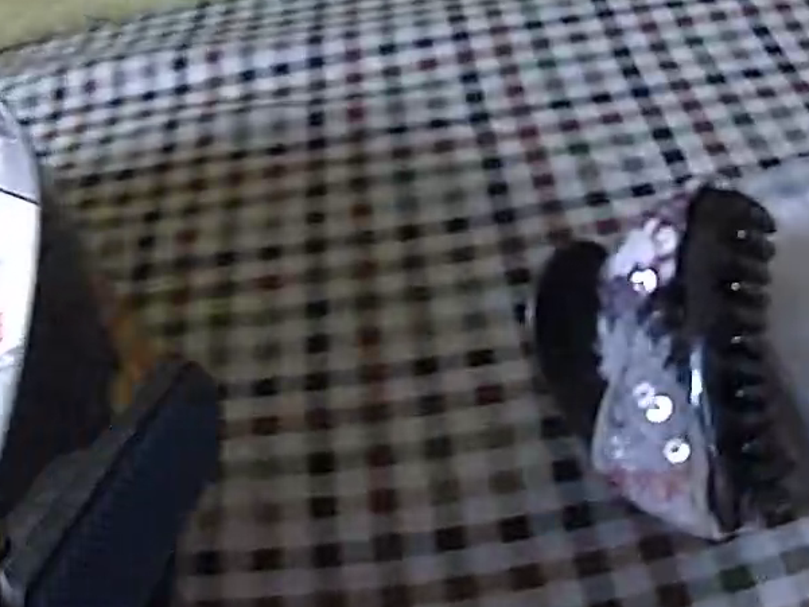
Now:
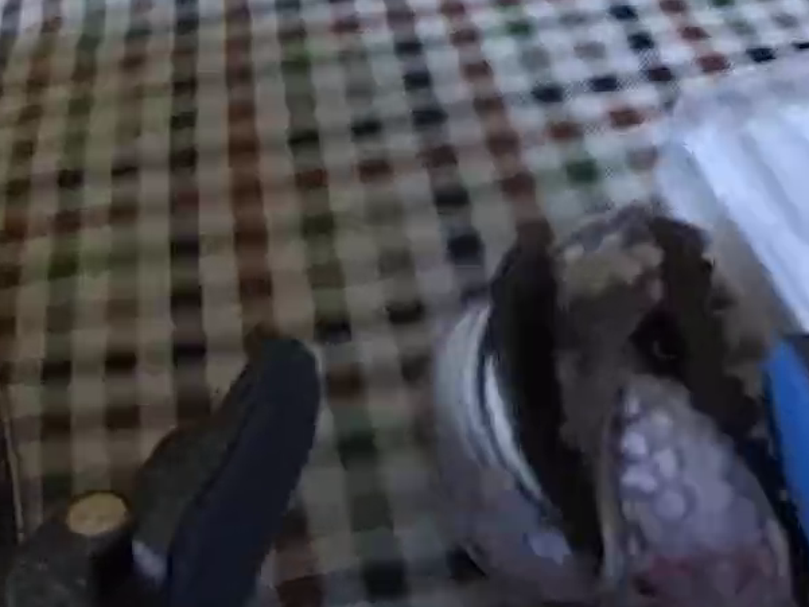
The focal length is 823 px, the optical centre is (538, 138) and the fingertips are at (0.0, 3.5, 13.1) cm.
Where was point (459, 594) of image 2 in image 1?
[504, 549]
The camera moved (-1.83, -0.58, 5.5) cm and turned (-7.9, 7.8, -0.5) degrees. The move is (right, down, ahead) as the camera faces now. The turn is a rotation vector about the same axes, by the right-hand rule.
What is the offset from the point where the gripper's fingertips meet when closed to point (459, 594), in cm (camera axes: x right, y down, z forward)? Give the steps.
Match in image 1: (504, 549)
Lens distortion: noticeable, but triangulation still works here
Corrected for the turn = (504, 549) rotated by (7.9, -7.8, 0.5) degrees = (392, 420)
Disparity in y = 420 - 594 = -174 px
Pixels from centre = 420 - 138 = 282 px
Depth = (focal length × move down - pixels from centre × move ahead) / disparity = (823 × (-0.58) - 282 × 5.5) / (-174) = (-477.34 - 1551) / (-174) = -2028.34 / (-174) = 11.7 cm
Right of the camera ≈ -1.3 cm
Down from the camera ≈ 7.3 cm
From the fingertips = (right, down, depth) - fingertips = (-1.3, 7.3, 11.7) - (0.0, 3.5, 13.1) = (-1.3, 3.8, -1.4) cm
If I closed now, would that point be between the fingertips? no
